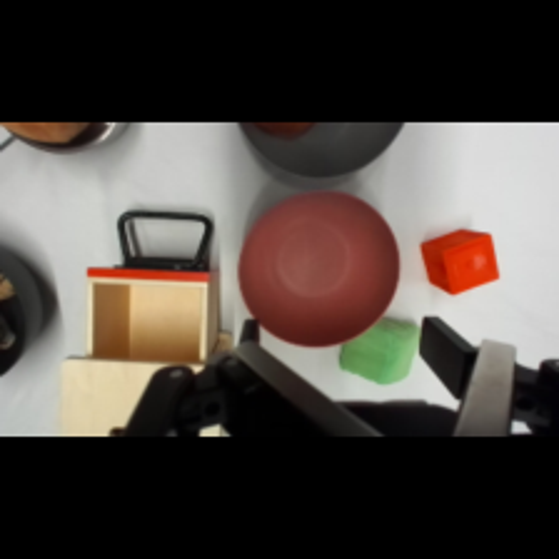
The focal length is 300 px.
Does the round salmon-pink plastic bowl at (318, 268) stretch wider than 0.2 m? Nope
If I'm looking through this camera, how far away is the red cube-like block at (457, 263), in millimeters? 336 mm
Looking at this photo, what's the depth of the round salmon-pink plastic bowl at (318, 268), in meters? 0.383 m
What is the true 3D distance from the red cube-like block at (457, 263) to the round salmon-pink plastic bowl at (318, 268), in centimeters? 15.7 cm
